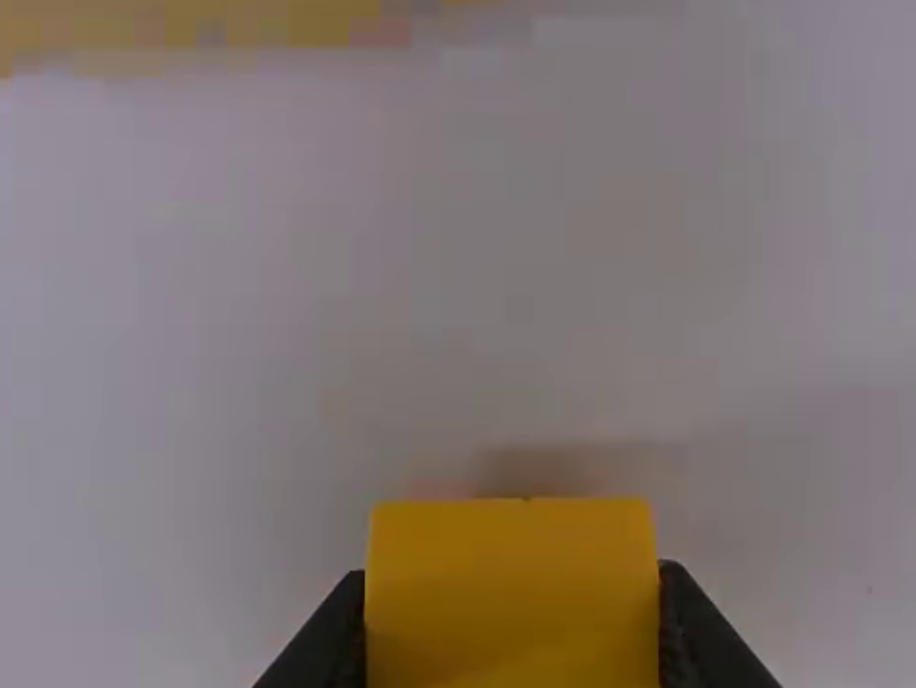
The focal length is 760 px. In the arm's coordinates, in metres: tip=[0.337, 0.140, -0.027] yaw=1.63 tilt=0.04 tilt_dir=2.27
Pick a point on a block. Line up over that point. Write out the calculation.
Block: pixel (515, 633)
Where the gripper would land: (510, 609)
Error right in the picture ~ 0.000 m
Error up in the picture ~ 0.010 m, after correcting for the viewing angle (in raw pixels, the point is below the landing spot)
Picture right, in the arm's axes = (cos(yaw), sin(yaw)) = (cos(1.63), sin(1.63)) = (-0.059, 0.998)
Picture up, in the arm's axes = (-sin(yaw), cos(yaw)) = (-0.998, -0.059)
Move = error right * picture right + error up * picture up = 0.000 * (-0.059, 0.998) + 0.010 * (-0.998, -0.059) = (-0.010, -0.001) m
Goal = tip + move = (0.337, 0.140) + (-0.010, -0.001) = (0.327, 0.139) m
Length of the move = sqrt((-0.010)**2 + (-0.001)**2) = 0.010 m
Lined up before moving (within 0.02 m)? 0.010 < 0.02, so yes
